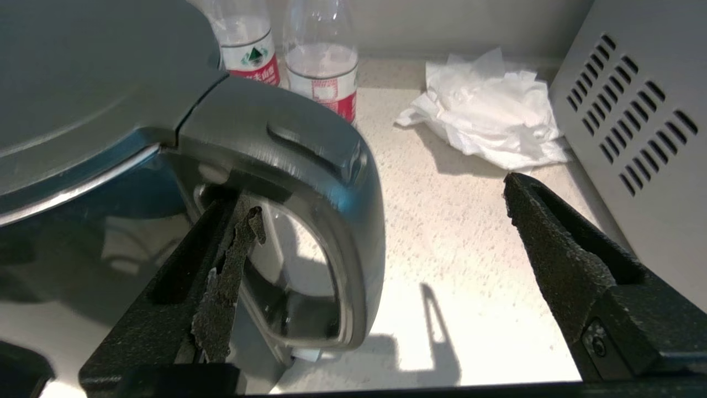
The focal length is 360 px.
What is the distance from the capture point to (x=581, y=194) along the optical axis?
0.377 m

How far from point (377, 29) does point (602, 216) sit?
341 millimetres

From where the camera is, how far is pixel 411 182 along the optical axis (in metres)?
0.387

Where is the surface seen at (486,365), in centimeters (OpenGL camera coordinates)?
(10.0, -12.4, -27.2)

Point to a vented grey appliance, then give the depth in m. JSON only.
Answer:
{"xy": [647, 110], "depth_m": 0.287}

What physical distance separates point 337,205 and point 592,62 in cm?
37.3

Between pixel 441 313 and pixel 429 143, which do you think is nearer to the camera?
pixel 441 313

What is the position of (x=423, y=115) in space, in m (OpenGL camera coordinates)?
(0.080, 0.100, -0.411)

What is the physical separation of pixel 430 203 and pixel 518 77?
8.77 inches

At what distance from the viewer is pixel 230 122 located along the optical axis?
9.5cm

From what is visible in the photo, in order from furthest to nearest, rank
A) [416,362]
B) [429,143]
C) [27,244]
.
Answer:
[429,143] > [416,362] > [27,244]

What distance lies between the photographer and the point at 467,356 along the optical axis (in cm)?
27.5

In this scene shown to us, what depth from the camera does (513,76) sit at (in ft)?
1.498

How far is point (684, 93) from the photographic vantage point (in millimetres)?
258

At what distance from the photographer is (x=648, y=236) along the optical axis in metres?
0.287

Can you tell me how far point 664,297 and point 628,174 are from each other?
289 mm

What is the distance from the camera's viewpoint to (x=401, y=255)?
0.329 m
